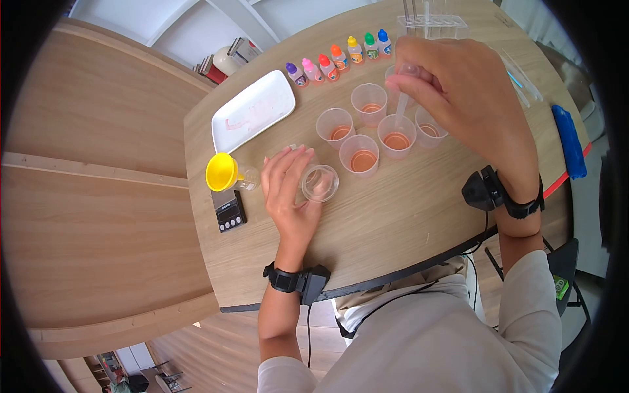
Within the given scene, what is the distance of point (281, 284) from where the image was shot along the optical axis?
0.937 feet

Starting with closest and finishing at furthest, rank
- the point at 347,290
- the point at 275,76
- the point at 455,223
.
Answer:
the point at 455,223 < the point at 347,290 < the point at 275,76

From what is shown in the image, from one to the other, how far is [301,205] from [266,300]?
0.181 m

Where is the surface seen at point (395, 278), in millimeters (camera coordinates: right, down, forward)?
(142, 125, 284)

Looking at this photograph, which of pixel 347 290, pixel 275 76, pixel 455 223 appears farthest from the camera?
pixel 275 76

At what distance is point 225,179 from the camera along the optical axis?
0.998 feet

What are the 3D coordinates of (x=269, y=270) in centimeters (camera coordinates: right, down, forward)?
(-5.8, 10.6, 29.5)

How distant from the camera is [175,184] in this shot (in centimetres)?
62.6

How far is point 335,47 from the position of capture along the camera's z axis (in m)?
0.276

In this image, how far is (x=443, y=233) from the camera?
0.258m

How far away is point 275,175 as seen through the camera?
0.241 metres

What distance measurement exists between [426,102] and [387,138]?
0.202 m

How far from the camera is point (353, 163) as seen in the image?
1.037 feet

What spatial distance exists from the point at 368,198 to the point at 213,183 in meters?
0.256

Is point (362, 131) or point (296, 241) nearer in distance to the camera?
point (296, 241)

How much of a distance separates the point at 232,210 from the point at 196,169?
0.616 feet

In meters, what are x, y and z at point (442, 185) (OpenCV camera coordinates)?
(0.211, -0.025, 0.262)

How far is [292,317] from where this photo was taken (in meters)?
0.308

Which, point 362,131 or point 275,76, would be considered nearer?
point 362,131

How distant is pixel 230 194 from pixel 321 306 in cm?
79.3

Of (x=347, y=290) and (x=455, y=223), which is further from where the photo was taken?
(x=347, y=290)

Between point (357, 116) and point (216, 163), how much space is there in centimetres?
25.0

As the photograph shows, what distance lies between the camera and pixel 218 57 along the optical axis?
1063mm
